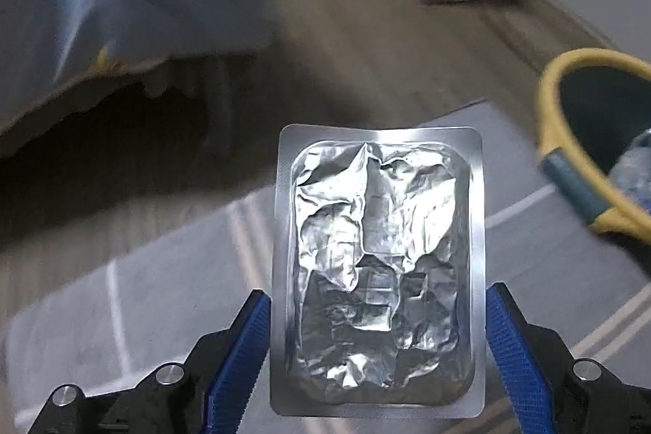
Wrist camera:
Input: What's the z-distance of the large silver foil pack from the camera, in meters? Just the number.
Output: 0.112
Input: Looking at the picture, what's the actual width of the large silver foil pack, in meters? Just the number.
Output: 0.067
